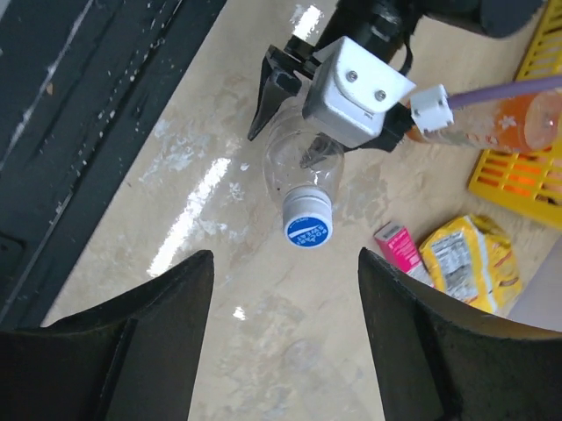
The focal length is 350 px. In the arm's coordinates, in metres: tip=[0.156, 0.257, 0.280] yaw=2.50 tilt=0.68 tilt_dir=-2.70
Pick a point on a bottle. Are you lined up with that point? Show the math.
Bottle: pixel (303, 160)
Where the gripper would land if lowered straight down: (202, 167)
Error right in the picture ~ 0.039 m
Error up in the picture ~ 0.031 m
Picture right, in the arm's axes = (cos(yaw), sin(yaw)) = (cos(2.50), sin(2.50)) = (-0.801, 0.598)
Picture up, in the arm's axes = (-sin(yaw), cos(yaw)) = (-0.598, -0.801)
Move = error right * picture right + error up * picture up = 0.039 * (-0.801, 0.598) + 0.031 * (-0.598, -0.801) = (-0.050, -0.002) m
New position = tip + move = (0.156, 0.257) + (-0.050, -0.002) = (0.106, 0.255) m
Distance to move = sqrt((-0.050)**2 + (-0.002)**2) = 0.050 m
Lined up (within 0.02 m)? 0.050 >= 0.02, so no
